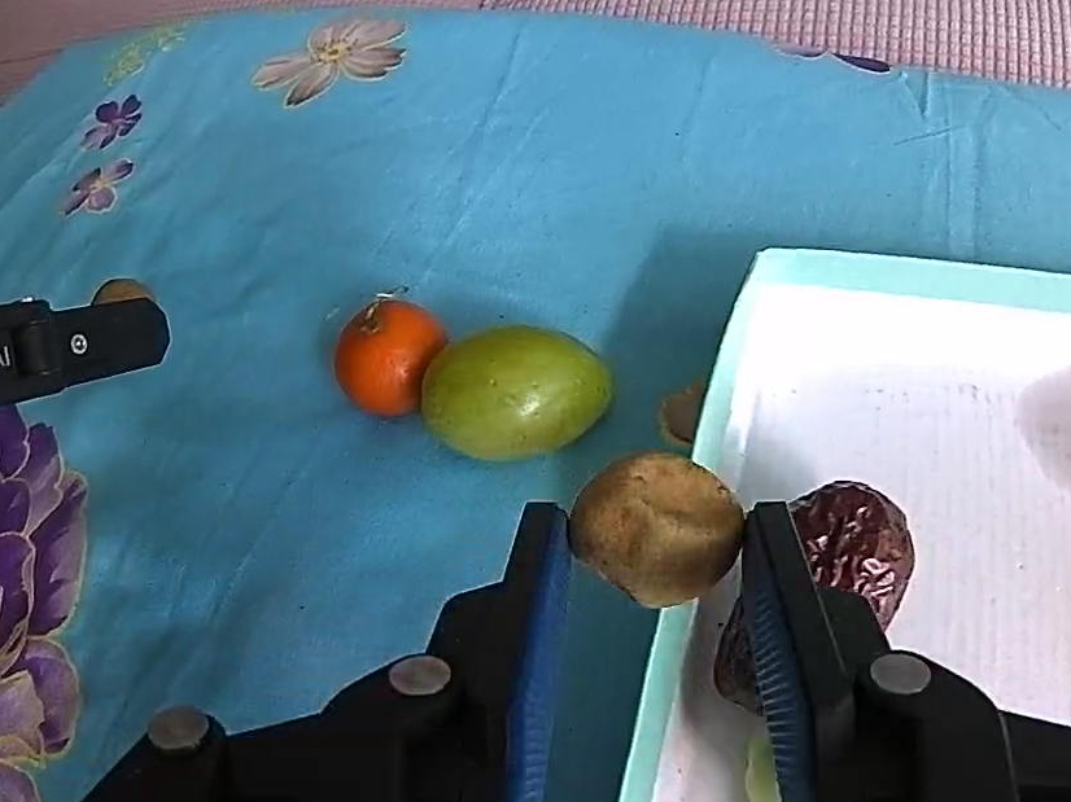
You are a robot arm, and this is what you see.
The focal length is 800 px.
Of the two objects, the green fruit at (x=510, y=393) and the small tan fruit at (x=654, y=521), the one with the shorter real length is the small tan fruit.
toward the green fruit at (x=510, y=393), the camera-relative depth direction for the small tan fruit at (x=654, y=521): farther
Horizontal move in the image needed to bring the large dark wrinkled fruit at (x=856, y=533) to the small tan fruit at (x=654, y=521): left.
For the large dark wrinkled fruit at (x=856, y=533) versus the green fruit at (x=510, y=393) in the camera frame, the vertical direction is down.
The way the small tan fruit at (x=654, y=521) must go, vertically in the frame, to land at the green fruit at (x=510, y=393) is up.
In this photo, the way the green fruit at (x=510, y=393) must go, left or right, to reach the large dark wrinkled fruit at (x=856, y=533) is right.
